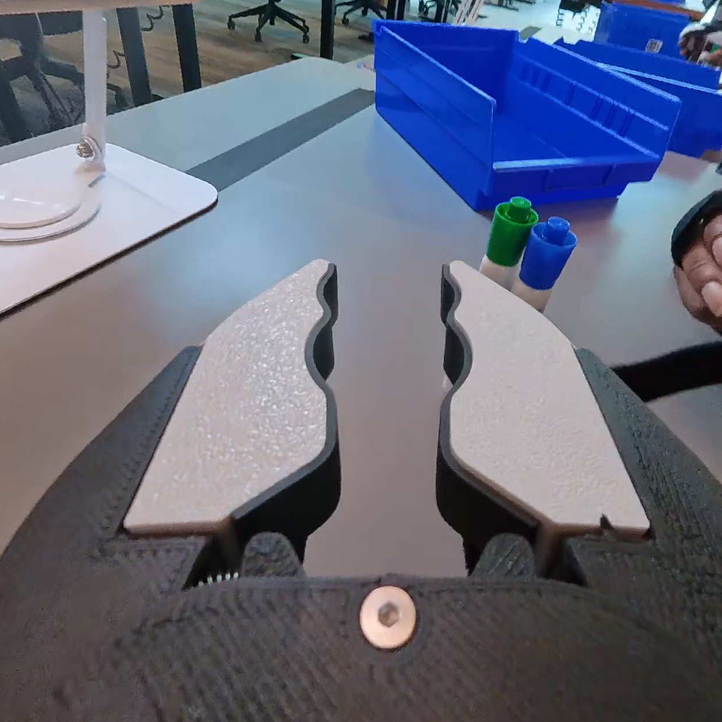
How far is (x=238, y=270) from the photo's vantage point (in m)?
0.329

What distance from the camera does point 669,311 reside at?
1.130ft

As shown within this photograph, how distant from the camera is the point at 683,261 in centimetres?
22.7

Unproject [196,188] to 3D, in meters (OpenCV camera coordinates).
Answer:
(-0.140, -0.150, 0.391)

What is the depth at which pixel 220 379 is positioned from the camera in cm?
8.9

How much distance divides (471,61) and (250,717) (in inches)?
27.19

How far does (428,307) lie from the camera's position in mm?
319

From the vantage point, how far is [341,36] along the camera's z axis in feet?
12.067

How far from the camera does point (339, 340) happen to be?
0.955 ft

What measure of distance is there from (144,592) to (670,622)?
61 millimetres

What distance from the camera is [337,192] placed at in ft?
1.369

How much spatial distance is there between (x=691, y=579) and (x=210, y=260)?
12.89 inches

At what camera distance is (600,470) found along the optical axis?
71mm

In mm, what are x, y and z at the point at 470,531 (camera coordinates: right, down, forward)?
(18, 26, 78)

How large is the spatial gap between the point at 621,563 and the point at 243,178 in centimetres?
43.1

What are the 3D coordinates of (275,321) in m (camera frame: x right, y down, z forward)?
(-0.018, -0.010, 0.102)
